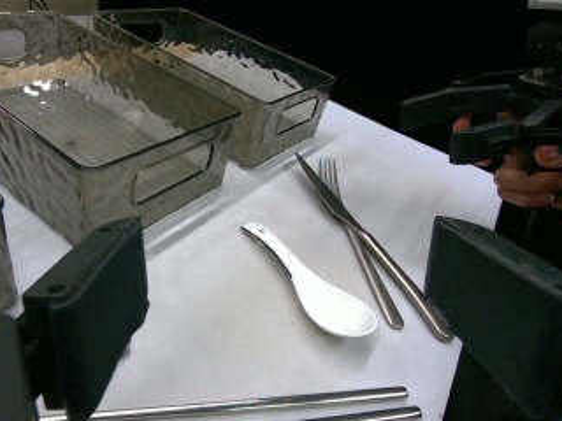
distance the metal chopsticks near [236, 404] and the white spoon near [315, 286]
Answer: About 4.1 inches.
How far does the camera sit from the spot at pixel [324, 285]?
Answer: About 11.3 inches.
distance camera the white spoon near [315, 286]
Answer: About 11.3 inches.
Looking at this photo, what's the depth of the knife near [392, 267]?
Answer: About 12.9 inches.
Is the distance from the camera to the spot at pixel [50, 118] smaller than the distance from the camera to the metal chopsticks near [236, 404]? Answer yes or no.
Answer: No.
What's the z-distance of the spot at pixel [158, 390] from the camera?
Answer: About 8.0 inches.
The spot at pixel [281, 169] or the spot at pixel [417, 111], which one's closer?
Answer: The spot at pixel [417, 111].
